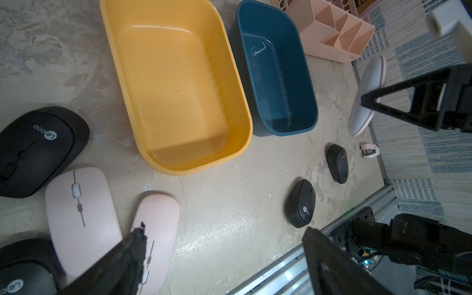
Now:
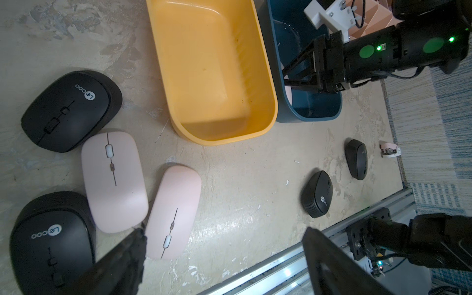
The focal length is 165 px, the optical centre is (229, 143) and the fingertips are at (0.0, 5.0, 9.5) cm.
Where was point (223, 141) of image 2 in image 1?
[199, 168]
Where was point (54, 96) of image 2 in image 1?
[9, 140]
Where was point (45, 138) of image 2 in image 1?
[2, 185]
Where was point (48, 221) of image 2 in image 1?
[8, 277]
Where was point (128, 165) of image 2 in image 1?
[98, 202]
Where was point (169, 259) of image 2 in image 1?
[148, 294]
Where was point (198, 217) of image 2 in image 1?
[179, 244]
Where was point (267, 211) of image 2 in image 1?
[250, 227]
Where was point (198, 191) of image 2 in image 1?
[177, 217]
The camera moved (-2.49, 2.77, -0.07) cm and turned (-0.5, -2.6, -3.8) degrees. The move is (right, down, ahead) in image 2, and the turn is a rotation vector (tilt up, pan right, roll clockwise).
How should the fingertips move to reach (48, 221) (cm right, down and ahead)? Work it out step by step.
Match in image 1: (8, 277)
Lens distortion: small, but non-square pixels can throw off triangulation
Estimated depth ≈ 15.4 cm
Right of the camera ≈ -16.9 cm
Down from the camera ≈ 6.9 cm
From the fingertips = (right, down, depth) − fingertips = (-16.9, 6.9, 15.4) − (0.0, 5.0, 9.5) = (-16.9, 1.9, 5.9) cm
Would the fingertips close on that exact spot? no
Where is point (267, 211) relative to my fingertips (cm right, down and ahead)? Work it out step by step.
Match in image 1: (250, 227)
Lens distortion: small
With the camera's turn undone = (250, 227) rotated by (0.5, 2.6, 3.8) degrees = (252, 227)
Shift in y = 227 − 211 = 16 px
Pixels from centre = 227 − 143 = 84 px
Depth = (focal length × move down − pixels from centre × move ahead) ÷ shift = (165 × 2.77 − 84 × (-0.07)) ÷ 16 = (457.05 − (-5.88)) ÷ 16 = 462.93 ÷ 16 = 28.9 cm
Right of the camera ≈ 6.6 cm
Down from the camera ≈ 11.2 cm
From the fingertips = (right, down, depth) − fingertips = (6.6, 11.2, 28.9) − (0.0, 5.0, 9.5) = (6.6, 6.2, 19.4) cm
Would the fingertips close on that exact spot? no
